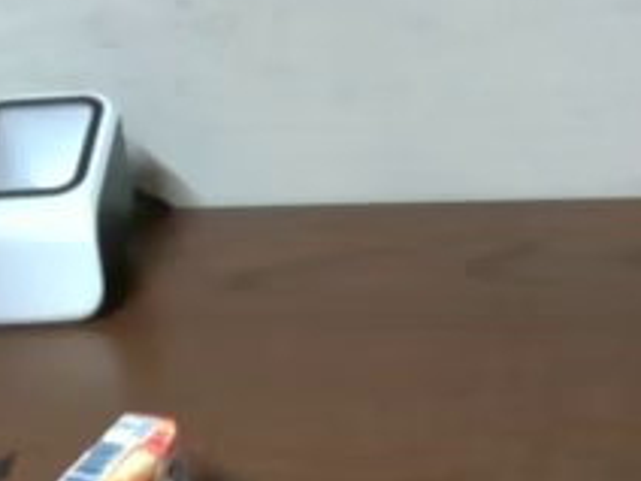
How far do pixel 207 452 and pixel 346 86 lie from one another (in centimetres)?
27.0

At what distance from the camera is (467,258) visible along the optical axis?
546mm

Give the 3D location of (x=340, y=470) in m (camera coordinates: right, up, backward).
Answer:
(0.008, -0.091, -0.381)

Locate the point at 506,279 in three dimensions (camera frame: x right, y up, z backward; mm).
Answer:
(99, -22, -519)

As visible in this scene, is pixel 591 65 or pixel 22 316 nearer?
pixel 22 316

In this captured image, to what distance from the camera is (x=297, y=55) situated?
1.942 ft

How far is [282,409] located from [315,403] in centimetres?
1.5

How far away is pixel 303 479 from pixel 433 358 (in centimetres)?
10.2

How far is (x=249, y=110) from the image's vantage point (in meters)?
0.61

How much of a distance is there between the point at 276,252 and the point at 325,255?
0.096 feet

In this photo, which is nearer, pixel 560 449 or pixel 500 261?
pixel 560 449

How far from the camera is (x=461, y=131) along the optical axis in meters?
0.60

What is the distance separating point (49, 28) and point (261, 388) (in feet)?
0.93

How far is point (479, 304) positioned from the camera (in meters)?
0.50

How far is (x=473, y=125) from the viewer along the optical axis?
59.7cm

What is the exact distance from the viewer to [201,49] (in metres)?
0.60

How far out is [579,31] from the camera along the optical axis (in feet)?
1.85

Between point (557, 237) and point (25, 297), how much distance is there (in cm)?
29.3

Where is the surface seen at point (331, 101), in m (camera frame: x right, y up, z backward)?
(0.007, 0.082, -0.602)

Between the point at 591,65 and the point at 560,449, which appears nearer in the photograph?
the point at 560,449

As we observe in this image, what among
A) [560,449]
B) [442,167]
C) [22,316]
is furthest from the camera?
[442,167]

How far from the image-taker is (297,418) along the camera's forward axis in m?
0.42

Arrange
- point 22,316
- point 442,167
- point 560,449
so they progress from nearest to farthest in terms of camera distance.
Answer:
1. point 560,449
2. point 22,316
3. point 442,167
